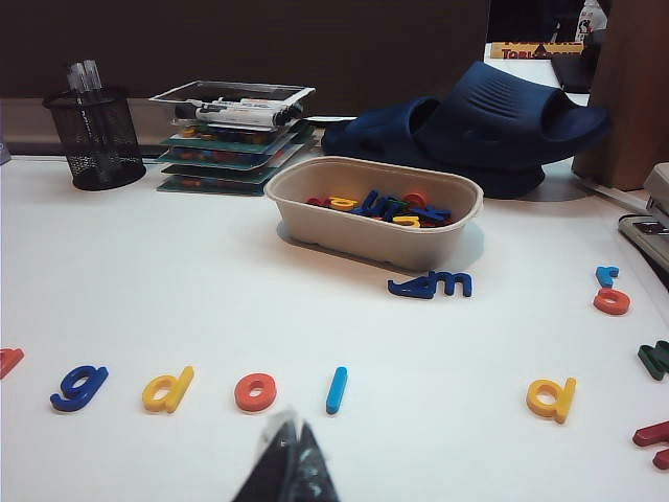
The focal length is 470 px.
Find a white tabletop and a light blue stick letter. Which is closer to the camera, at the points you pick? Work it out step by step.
White tabletop: pixel (156, 282), depth: about 39.2 cm
Light blue stick letter: pixel (337, 389), depth: about 28.1 cm
Depths: 28.1 < 39.2
Answer: light blue stick letter
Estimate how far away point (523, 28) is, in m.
2.667
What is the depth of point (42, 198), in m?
0.544
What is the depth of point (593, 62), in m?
0.939
